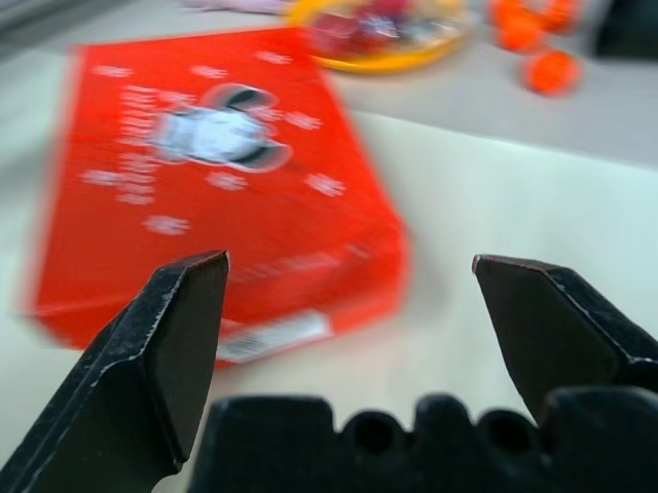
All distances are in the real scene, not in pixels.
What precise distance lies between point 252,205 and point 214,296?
100 mm

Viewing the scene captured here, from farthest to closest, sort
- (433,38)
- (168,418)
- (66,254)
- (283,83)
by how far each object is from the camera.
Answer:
1. (433,38)
2. (283,83)
3. (66,254)
4. (168,418)

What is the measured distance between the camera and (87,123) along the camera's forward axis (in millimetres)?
218

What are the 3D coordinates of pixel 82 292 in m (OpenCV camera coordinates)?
(-0.093, 0.018, 0.155)

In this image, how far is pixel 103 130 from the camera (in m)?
0.215

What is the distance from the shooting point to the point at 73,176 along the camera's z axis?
193 mm

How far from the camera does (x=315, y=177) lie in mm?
200

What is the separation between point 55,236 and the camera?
170mm

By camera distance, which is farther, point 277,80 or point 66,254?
point 277,80

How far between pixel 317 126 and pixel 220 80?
0.071 metres

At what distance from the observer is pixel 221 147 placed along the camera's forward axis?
20.9 cm

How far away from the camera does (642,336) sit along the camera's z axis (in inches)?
2.41

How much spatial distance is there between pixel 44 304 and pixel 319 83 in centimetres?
18.7

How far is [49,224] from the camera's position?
0.569 ft

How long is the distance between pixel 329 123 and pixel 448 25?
237mm

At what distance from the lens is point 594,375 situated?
0.063 metres

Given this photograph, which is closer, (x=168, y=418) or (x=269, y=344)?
(x=168, y=418)

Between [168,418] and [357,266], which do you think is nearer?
[168,418]

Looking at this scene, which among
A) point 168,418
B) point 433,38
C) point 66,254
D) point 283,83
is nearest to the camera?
point 168,418

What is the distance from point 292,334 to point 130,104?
160 millimetres

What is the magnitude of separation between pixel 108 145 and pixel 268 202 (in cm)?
9.3

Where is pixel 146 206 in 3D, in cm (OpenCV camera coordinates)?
(-8.1, -1.7, 18.4)

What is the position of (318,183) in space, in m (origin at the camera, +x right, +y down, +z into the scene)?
(-0.003, -0.030, 0.197)
